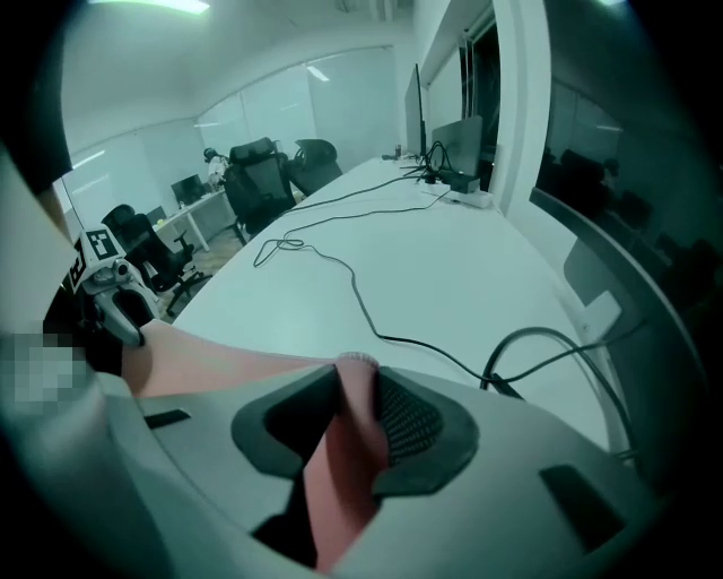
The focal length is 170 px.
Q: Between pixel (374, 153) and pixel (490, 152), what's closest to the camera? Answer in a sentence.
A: Between pixel (374, 153) and pixel (490, 152), the one more in the foreground is pixel (490, 152).
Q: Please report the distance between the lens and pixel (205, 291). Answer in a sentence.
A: From where the picture was taken, pixel (205, 291) is about 24.5 centimetres away.
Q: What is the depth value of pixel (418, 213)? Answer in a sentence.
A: The z-distance from the camera to pixel (418, 213) is 36.8 centimetres.
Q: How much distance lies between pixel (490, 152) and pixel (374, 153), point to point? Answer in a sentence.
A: The real-world distance between pixel (490, 152) and pixel (374, 153) is approximately 230.7 centimetres.
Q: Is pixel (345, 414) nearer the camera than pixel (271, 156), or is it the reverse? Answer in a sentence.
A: Comparing pixel (345, 414) and pixel (271, 156), the smaller distance from the camera belongs to pixel (345, 414).
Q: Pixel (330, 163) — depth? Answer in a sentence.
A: Pixel (330, 163) is at a depth of 92.4 centimetres.
